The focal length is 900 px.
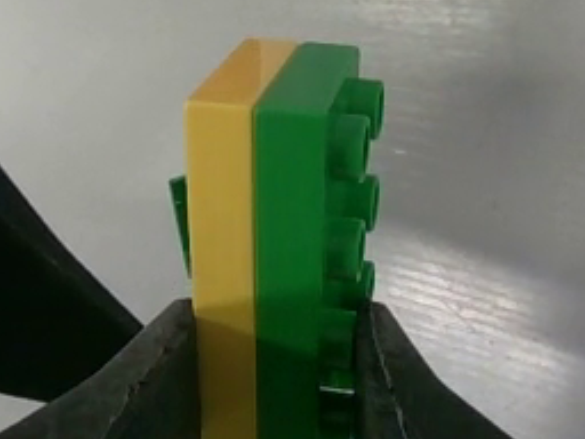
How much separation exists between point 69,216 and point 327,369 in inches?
9.21

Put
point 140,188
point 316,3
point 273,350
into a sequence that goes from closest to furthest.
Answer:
point 273,350, point 316,3, point 140,188

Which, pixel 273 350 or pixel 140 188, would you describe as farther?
pixel 140 188

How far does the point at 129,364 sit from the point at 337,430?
0.044 metres

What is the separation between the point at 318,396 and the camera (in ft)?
0.451

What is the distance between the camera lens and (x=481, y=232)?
0.244 m

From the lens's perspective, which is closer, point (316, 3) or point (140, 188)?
point (316, 3)

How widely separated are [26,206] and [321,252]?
82 mm

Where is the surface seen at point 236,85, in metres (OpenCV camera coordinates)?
(-0.008, -0.019, 0.129)

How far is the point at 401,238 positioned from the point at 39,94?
0.172m

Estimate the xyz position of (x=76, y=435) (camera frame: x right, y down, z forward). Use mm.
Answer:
(-21, 21, 89)

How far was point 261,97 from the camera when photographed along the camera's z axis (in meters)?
0.124

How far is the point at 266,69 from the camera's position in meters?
0.135

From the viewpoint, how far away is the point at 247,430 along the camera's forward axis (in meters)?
0.143

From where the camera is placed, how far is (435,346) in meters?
0.256

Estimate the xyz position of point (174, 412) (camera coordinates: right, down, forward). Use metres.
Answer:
(-0.015, 0.025, 0.115)

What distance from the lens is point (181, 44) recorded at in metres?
0.307

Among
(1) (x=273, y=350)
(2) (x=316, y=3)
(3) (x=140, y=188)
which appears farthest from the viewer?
(3) (x=140, y=188)

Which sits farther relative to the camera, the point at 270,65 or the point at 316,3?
the point at 316,3

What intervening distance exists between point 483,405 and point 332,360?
0.409ft

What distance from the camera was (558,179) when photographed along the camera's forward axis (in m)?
0.229

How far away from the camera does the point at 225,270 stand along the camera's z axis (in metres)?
0.130

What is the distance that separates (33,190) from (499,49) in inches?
8.17
